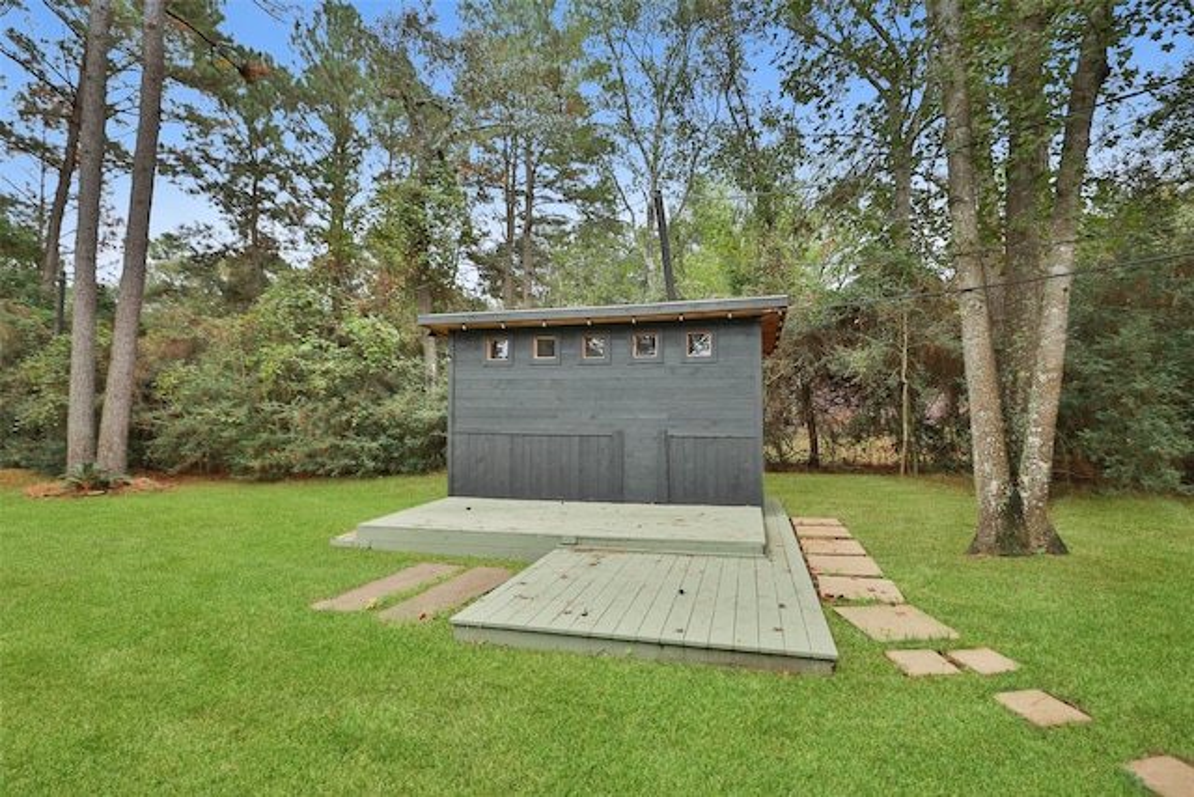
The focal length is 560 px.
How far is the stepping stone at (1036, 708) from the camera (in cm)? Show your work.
Endpoints: (994, 696), (1090, 720)
Actual size ≈ 40.6 cm
Size in pixels = √((1090 - 994)² + (720 - 696)²) = 99 px
Depth = focal length × actual size / size in pixels = 560 × 40.6 / 99 = 229.7 cm
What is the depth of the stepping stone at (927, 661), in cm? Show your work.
Endpoints: (885, 652), (960, 671)
Actual size ≈ 37.6 cm
Size in pixels = √((960 - 885)² + (671 - 652)²) = 77 px
Depth = focal length × actual size / size in pixels = 560 × 37.6 / 77 = 273.5 cm
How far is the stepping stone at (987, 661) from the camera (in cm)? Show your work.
Endpoints: (951, 660), (1014, 660)
Actual size ≈ 30.9 cm
Size in pixels = 1014 - 951 = 63 px
Depth = focal length × actual size / size in pixels = 560 × 30.9 / 63 = 274.7 cm
